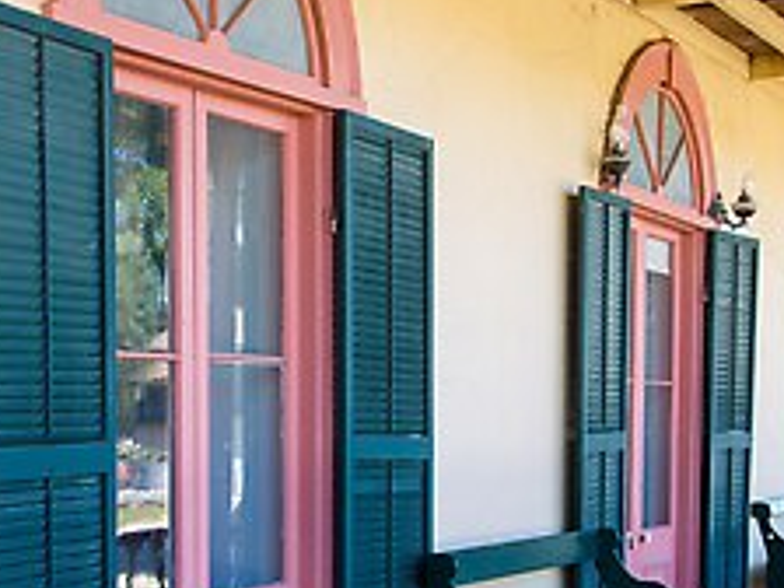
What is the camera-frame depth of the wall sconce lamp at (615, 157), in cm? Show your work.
Opposite edges: (622, 127), (608, 189)
Physical size parallel to the image plane ≈ 28.0 cm
Apparent size = sqrt((622 - 608)^2 + (189 - 127)^2) = 64 px
Focal length ≈ 1580 px
Depth = focal length * physical size / apparent size = 1580 * 28.0 / 64 = 691.2 cm
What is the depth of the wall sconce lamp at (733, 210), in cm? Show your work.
Opposite edges: (707, 209), (757, 209)
Physical size parallel to the image plane ≈ 26.6 cm
Apparent size = 757 - 707 = 50 px
Depth = focal length * physical size / apparent size = 1580 * 26.6 / 50 = 840.6 cm
